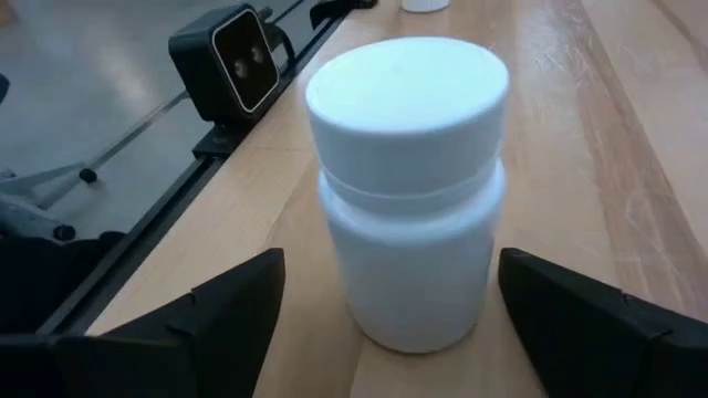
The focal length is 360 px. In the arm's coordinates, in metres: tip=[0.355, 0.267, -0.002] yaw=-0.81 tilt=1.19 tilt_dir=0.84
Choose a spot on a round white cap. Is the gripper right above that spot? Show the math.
Round white cap: pixel (406, 95)
Spot straight below the gripper: (390, 262)
Offset right in the picture ≈ 0.007 m
Offset up in the picture ≈ -0.013 m, after correcting for the viewing angle (in raw pixels, the point is above the landing spot)
Picture right, in the arm's axes = (cos(yaw), sin(yaw)) = (cos(-0.81), sin(-0.81)) = (0.689, -0.724)
Picture up, in the arm's axes = (-sin(yaw), cos(yaw)) = (0.724, 0.689)
Move = offset right × picture right + offset up × picture up = 0.007 × (0.689, -0.724) + (-0.013) × (0.724, 0.689) = (-0.005, -0.014) m
Goal = tip + move = (0.355, 0.267) + (-0.005, -0.014) = (0.350, 0.253) m
Length of the move = √((-0.005)² + (-0.014)²) = 0.015 m
Lined up (within 0.02 m)? 0.015 < 0.02, so yes
